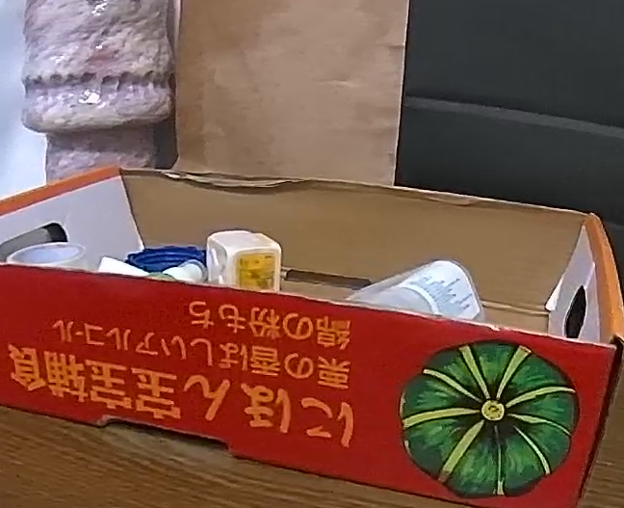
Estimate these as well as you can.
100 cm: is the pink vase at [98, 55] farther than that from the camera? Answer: Nope
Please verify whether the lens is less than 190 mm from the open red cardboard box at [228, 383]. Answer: Nope
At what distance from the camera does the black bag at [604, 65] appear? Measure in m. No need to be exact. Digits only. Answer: 0.42
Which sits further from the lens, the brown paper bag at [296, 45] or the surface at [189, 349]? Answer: brown paper bag at [296, 45]
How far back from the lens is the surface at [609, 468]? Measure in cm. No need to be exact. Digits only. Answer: 27
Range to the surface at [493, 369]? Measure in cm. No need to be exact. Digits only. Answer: 22
